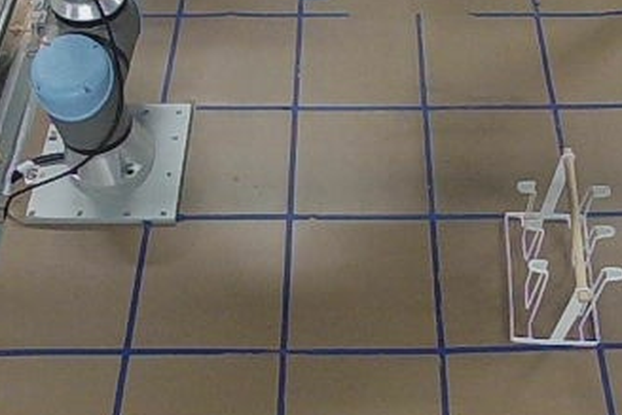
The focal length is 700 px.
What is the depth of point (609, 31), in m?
1.394
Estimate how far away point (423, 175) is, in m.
1.222
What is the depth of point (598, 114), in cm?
128.3
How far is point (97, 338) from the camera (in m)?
1.073
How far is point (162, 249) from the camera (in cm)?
115.3
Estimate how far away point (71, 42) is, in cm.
104.4
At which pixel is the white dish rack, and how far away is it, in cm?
(558, 287), 110.7 cm
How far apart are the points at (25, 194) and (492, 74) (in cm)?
87.1
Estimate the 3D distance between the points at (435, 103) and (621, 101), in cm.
34.5
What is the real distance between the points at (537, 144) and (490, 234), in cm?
21.2
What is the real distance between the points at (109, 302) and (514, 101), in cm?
80.0
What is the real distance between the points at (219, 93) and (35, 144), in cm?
33.9
